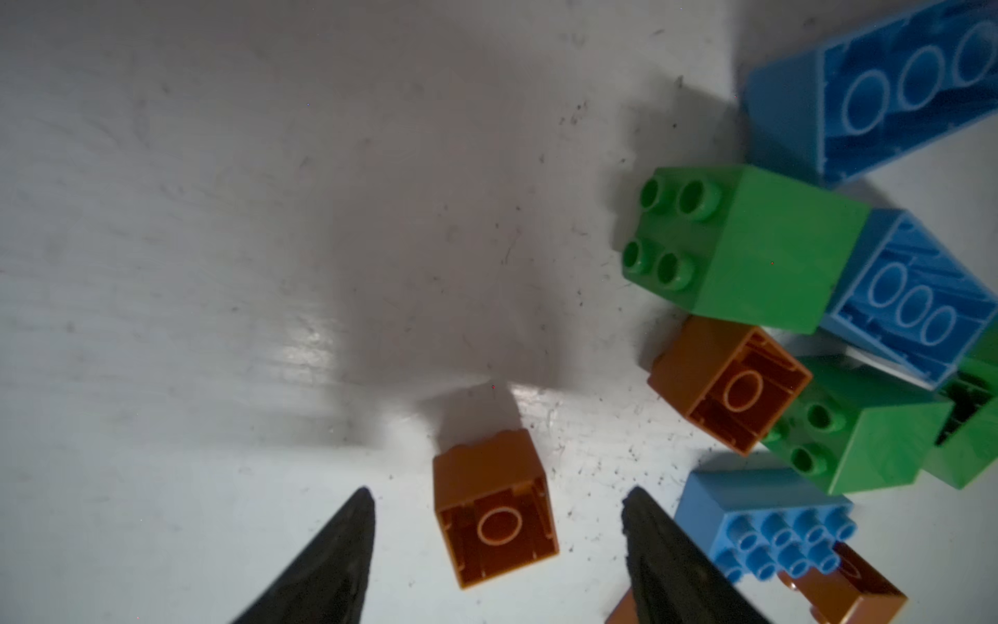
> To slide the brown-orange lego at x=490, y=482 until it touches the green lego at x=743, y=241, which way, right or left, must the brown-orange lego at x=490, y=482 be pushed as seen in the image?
Right.
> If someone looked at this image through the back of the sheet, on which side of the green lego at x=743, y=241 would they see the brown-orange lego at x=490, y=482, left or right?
Right.
